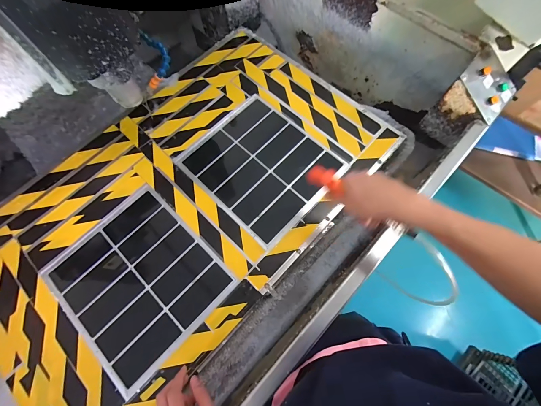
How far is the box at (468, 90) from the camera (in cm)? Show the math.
Opposite edges: (496, 55), (428, 135)
Actual size ≈ 25.4 cm
Apparent size = sqrt((496 - 428)^2 + (135 - 55)^2) = 105 px
Focal length ≈ 260 px
Depth = focal length * actual size / apparent size = 260 * 25.4 / 105 = 62.9 cm
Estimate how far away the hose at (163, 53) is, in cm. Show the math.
Opposite edges: (142, 30), (154, 87)
Actual size ≈ 12.5 cm
Apparent size = sqrt((154 - 142)^2 + (87 - 30)^2) = 58 px
Depth = focal length * actual size / apparent size = 260 * 12.5 / 58 = 56.0 cm
